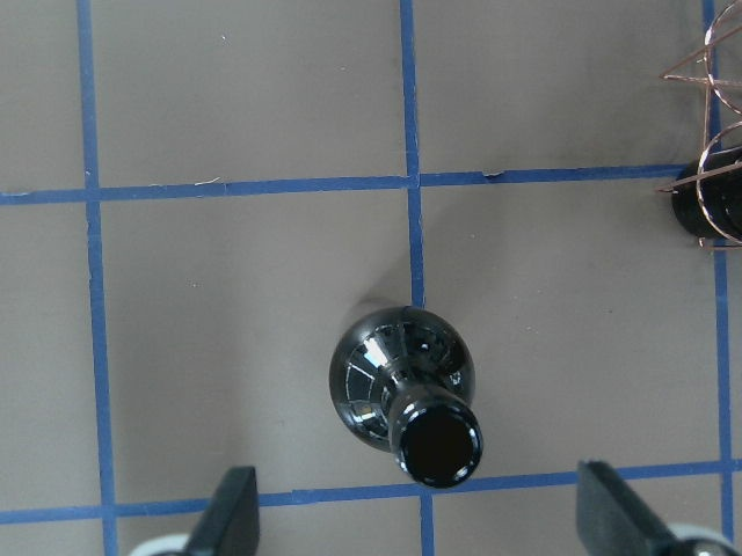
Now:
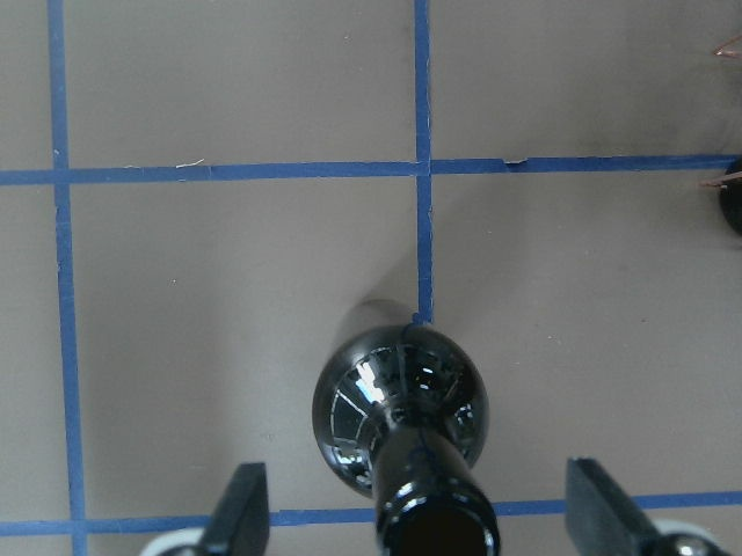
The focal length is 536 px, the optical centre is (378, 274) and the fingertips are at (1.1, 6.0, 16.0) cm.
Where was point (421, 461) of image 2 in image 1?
[420, 390]
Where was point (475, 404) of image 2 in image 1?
[464, 374]
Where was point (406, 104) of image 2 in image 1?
[396, 126]
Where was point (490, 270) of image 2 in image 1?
[475, 270]
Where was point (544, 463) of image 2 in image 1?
[529, 441]
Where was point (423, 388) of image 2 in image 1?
[421, 351]
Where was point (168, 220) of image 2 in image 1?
[189, 232]
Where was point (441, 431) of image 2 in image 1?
[439, 383]
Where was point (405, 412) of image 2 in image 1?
[407, 372]
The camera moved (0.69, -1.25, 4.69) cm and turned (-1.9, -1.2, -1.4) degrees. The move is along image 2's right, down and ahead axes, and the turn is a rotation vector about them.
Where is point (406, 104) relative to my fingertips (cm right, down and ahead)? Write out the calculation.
Same point in image 1: (396, 126)
Lens distortion: small
Corrected for the turn = (396, 126) rotated by (1.9, 1.2, 1.4) degrees = (411, 107)
Shift in x = 411 - 406 = 5 px, too small to triangulate
Estimated depth ≈ 35.9 cm
Right of the camera = (x - centre x) * depth / focal length = (406 - 378) * 35.9 / 536 = 1.9 cm
Down from the camera = (y - centre y) * depth / focal length = (104 - 274) * 35.9 / 536 = -11.4 cm
From the fingertips = (right, down, depth) - fingertips = (1.9, -11.4, 35.9) - (1.1, 6.0, 16.0) = (0.8, -17.4, 19.9) cm
If I closed now, would that point be between the fingertips? no
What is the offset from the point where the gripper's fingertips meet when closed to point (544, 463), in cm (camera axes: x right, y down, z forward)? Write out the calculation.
Same point in image 1: (529, 441)
Lens distortion: small
Corrected for the turn = (529, 441) rotated by (1.9, 1.2, 1.4) degrees = (536, 426)
Shift in y = 426 - 463 = -37 px
Pixels from centre = 426 - 274 = 152 px
Depth = (focal length * move down - pixels from centre * move ahead) / shift = (536 * (-1.25) - 152 * 4.69) / (-37) = (-670 - 712.88) / (-37) = -1382.88 / (-37) = 37.4 cm
Right of the camera = (x - centre x) * depth / focal length = (544 - 378) * 37.4 / 536 = 11.6 cm
Down from the camera = (y - centre y) * depth / focal length = (463 - 274) * 37.4 / 536 = 13.2 cm
From the fingertips = (right, down, depth) - fingertips = (11.6, 13.2, 37.4) - (1.1, 6.0, 16.0) = (10.5, 7.2, 21.4) cm
If I closed now, would that point be between the fingertips? no
